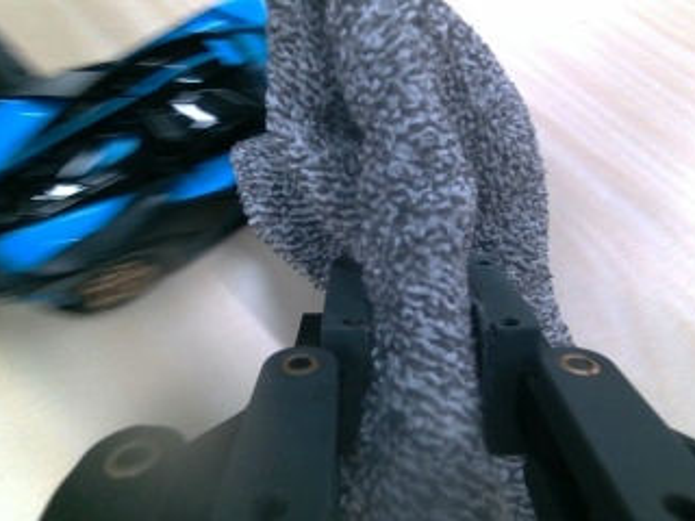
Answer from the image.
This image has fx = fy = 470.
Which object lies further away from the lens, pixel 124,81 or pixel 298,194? pixel 124,81
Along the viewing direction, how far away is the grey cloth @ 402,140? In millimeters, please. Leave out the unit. 81
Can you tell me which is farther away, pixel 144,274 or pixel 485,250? pixel 144,274
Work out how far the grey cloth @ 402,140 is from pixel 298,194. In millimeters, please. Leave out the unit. 27
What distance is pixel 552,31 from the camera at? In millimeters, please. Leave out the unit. 190
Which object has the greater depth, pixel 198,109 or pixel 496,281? pixel 198,109
